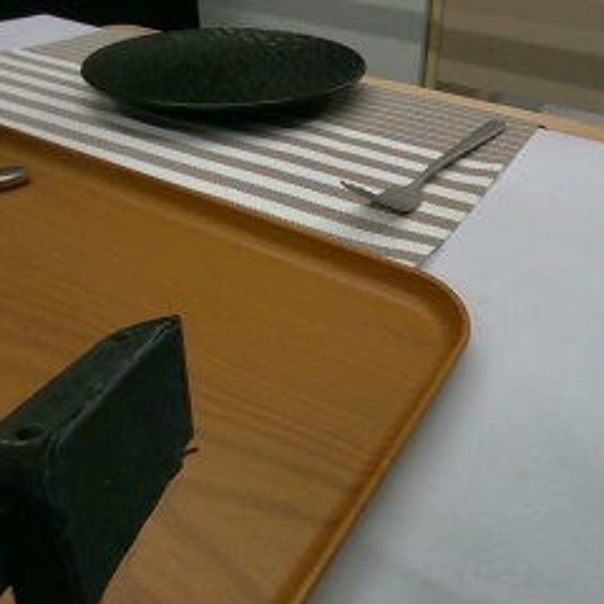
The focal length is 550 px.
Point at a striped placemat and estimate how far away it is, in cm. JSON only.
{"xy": [273, 164], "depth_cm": 32.7}
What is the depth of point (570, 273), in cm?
25.5
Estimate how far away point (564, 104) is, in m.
1.370
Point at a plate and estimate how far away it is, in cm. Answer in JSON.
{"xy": [222, 69], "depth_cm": 44.2}
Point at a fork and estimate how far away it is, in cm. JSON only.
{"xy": [401, 197], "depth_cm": 29.9}
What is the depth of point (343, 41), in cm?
148.7
